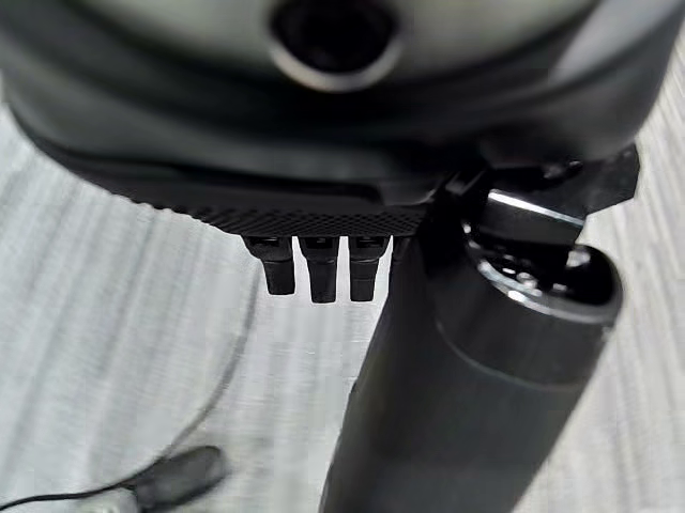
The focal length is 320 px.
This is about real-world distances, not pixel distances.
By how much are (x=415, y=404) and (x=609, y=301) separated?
0.122ft

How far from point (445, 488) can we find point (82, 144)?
0.089 meters

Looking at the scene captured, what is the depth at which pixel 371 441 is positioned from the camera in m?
0.074

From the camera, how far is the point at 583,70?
0.041 meters

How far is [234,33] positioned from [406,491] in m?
0.086

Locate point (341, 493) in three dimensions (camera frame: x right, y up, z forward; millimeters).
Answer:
(-4, -60, 87)

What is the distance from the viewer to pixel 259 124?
4.3cm

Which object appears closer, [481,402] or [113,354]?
[481,402]

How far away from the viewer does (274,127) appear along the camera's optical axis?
1.72 inches

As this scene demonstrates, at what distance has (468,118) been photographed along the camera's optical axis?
0.044 metres

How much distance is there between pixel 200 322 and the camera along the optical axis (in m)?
0.618

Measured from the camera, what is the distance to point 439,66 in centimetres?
3.9

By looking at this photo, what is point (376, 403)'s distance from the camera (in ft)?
0.233

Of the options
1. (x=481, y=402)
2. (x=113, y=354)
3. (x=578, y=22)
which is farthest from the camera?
(x=113, y=354)

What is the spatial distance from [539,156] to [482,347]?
30 mm

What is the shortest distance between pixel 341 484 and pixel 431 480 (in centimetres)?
3.1

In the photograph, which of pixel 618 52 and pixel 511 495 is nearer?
pixel 618 52

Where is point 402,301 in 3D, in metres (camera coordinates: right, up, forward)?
(0.009, -0.006, 0.063)

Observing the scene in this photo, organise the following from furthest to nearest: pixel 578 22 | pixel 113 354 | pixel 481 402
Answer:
pixel 113 354
pixel 481 402
pixel 578 22

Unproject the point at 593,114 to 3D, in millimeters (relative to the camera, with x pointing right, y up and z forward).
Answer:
(34, 22, 46)

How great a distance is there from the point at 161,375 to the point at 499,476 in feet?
2.161

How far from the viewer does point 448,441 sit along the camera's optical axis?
0.063 meters

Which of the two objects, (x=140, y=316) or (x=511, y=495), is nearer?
(x=511, y=495)
